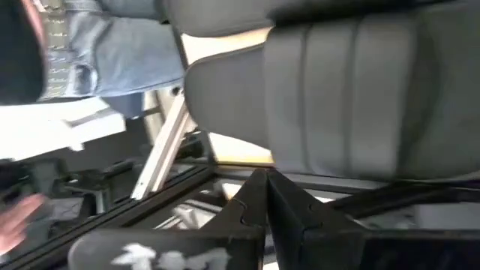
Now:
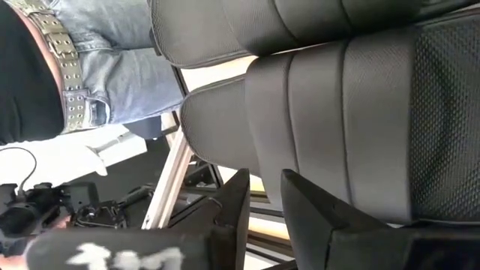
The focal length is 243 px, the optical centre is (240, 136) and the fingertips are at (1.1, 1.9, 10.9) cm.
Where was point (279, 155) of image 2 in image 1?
[289, 127]
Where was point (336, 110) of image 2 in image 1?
[346, 81]
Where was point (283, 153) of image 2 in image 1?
[293, 125]
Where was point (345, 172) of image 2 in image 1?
[345, 140]
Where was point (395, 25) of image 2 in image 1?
[400, 6]
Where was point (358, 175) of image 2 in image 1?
[356, 142]
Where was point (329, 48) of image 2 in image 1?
[344, 22]
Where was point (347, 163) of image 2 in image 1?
[348, 132]
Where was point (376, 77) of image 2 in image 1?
[383, 51]
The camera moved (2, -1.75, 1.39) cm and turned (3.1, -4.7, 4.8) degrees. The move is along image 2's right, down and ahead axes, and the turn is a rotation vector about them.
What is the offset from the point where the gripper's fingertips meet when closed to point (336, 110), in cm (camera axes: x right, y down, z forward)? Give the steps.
Match in image 1: (346, 81)
Lens distortion: small
With the camera's turn undone = (346, 81) rotated by (-3.1, 4.7, -4.8) degrees = (365, 83)
Disparity in x = 365 − 336 = 29 px
Pixels from centre = 365 − 240 = 125 px
Depth = (focal length × move right − pixels from centre × move ahead) ÷ disparity = (243 × 2 − 125 × 1.39) ÷ 29 = (486 − 173.75) ÷ 29 = 312.25 ÷ 29 = 10.8 cm
Right of the camera = (x − centre x) × depth ÷ focal length = (336 − 240) × 10.8 ÷ 243 = 4.3 cm
Down from the camera = (y − centre y) × depth ÷ focal length = (110 − 136) × 10.8 ÷ 243 = -1.2 cm
Offset = (right, down, depth) − fingertips = (4.3, -1.2, 10.8) − (1.1, 1.9, 10.9) = (3.2, -3.1, -0.1) cm
Would the fingertips close on that exact spot? no
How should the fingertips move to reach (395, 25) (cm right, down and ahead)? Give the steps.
Match in image 1: (400, 6)
Lens distortion: small
With the camera's turn undone = (400, 6) rotated by (-3.1, 4.7, -4.8) degrees = (413, 2)
Disparity in y = 2 − 25 = -23 px
Pixels from centre = 2 − 136 = -134 px
Depth = (focal length × move down − pixels from centre × move ahead) ÷ disparity = (243 × (-1.75) − (-134) × 1.39) ÷ (-23) = (-425.25 − (-186.26)) ÷ (-23) = -238.99 ÷ (-23) = 10.4 cm
Right of the camera = (x − centre x) × depth ÷ focal length = (395 − 240) × 10.4 ÷ 243 = 6.6 cm
Down from the camera = (y − centre y) × depth ÷ focal length = (25 − 136) × 10.4 ÷ 243 = -4.8 cm
Offset = (right, down, depth) − fingertips = (6.6, -4.8, 10.4) − (1.1, 1.9, 10.9) = (5.5, -6.7, -0.5) cm
Would the fingertips close on that exact spot? no
